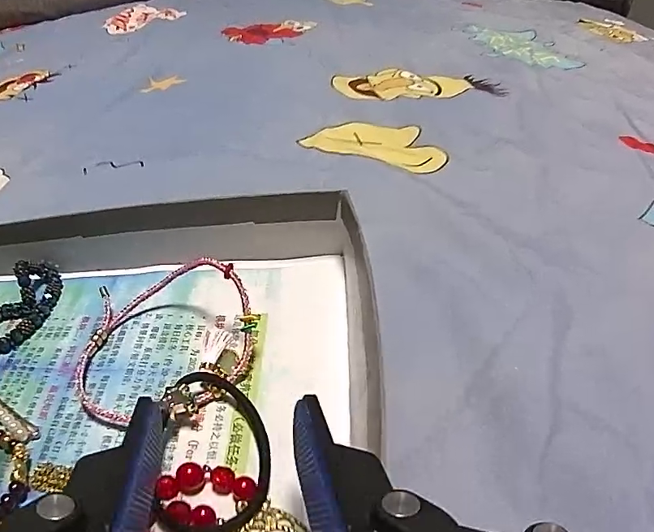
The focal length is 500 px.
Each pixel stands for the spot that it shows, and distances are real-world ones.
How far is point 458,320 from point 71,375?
0.536 ft

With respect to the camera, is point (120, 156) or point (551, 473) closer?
point (551, 473)

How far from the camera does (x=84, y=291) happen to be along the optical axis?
0.226 meters

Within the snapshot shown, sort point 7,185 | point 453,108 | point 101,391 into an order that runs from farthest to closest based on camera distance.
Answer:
point 453,108, point 7,185, point 101,391

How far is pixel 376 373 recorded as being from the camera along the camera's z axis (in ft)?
0.463

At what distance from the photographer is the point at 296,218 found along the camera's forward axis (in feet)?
0.739

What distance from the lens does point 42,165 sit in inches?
13.65

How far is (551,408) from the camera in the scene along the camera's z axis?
16.7 centimetres

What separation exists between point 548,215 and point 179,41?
0.547 m

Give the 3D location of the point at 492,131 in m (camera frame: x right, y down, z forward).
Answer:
(0.127, -0.099, 0.353)

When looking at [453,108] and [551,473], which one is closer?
[551,473]

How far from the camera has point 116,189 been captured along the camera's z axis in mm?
302

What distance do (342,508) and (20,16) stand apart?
3.955 ft

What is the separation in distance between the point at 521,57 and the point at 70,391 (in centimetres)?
55.4

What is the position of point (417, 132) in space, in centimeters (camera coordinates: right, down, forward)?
(6.8, -9.5, 35.0)

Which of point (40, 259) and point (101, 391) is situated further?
point (40, 259)

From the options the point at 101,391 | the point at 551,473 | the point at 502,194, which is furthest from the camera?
the point at 502,194

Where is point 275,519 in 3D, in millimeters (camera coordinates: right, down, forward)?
(-13, 76, 136)

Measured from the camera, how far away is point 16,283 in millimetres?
233

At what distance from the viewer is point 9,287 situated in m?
0.231

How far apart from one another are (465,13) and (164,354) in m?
0.721

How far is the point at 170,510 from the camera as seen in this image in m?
0.135
